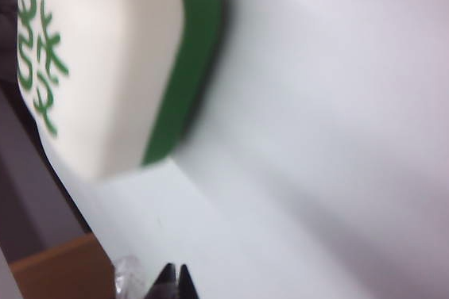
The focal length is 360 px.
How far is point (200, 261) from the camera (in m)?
0.203
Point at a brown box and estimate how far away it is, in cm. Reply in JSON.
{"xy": [61, 284], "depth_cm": 121.5}
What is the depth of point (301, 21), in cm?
12.7
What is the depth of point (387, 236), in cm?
12.1
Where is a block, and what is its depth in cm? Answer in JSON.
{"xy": [110, 44], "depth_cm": 11.9}
